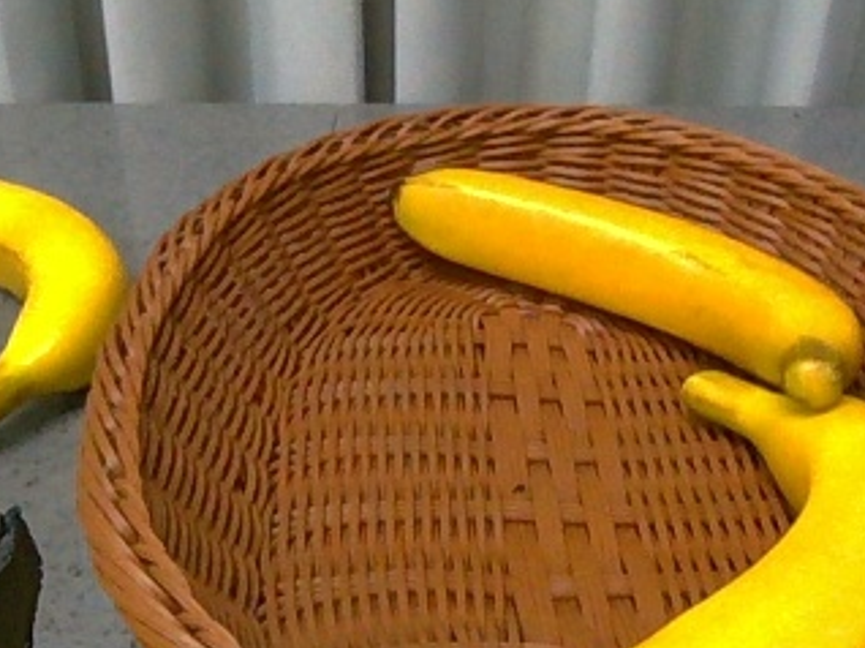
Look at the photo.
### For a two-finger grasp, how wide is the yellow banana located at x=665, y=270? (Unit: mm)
38 mm

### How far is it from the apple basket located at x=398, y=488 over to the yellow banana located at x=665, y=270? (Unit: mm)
125 mm

